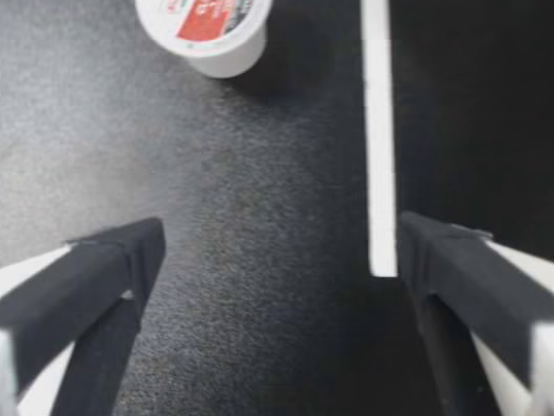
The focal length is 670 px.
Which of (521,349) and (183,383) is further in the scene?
(183,383)

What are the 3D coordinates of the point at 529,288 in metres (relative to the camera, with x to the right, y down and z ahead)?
(0.030, 0.010, 0.080)

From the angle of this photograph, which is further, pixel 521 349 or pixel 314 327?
pixel 314 327

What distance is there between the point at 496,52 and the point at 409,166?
0.057 metres

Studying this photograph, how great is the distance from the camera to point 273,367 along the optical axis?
10.02 inches

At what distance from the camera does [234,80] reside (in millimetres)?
272

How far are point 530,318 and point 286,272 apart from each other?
0.190 m

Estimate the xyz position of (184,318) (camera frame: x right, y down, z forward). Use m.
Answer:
(-0.036, 0.043, 0.260)

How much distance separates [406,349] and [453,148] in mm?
80

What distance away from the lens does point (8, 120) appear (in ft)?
0.905

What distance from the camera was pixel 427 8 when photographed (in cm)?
27.1

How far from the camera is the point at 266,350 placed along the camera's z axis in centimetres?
25.6

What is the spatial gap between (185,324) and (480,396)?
17.7 cm

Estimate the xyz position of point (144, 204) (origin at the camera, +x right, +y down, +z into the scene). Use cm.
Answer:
(-5.3, -0.1, 26.7)

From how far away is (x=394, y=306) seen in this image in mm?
254

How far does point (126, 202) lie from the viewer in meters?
0.267

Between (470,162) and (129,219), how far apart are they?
0.136 m

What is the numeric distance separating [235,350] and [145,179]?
77mm

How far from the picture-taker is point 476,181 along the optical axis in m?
0.260

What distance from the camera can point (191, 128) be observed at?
0.270 meters
